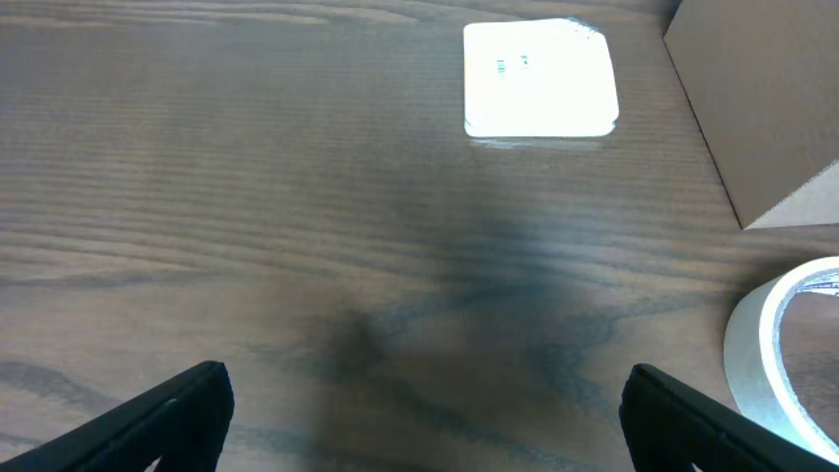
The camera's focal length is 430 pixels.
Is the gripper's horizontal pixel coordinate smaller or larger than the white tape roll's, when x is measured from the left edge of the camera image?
Smaller
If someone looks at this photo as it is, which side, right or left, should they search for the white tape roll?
Right
